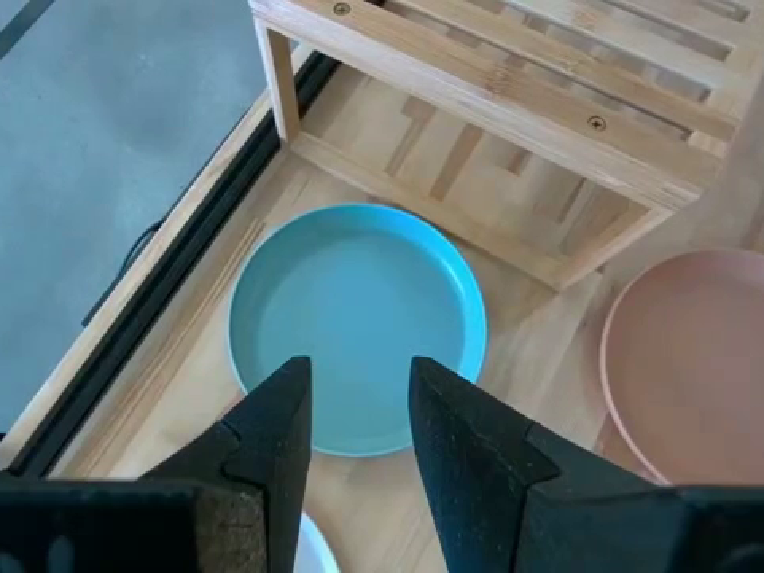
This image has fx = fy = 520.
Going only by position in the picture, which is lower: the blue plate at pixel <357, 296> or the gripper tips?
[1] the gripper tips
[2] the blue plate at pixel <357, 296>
1
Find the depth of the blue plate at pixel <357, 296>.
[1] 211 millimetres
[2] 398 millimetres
2
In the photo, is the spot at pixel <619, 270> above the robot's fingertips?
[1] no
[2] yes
2
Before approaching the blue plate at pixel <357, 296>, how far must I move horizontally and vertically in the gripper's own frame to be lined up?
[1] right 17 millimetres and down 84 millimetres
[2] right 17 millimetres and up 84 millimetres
1
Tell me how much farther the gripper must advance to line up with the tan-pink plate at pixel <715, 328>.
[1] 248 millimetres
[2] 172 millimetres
1
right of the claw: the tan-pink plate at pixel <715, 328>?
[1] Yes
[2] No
1
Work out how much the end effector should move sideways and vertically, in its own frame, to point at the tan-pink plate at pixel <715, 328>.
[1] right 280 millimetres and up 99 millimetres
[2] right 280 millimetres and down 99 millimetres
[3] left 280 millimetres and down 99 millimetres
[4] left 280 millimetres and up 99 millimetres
2
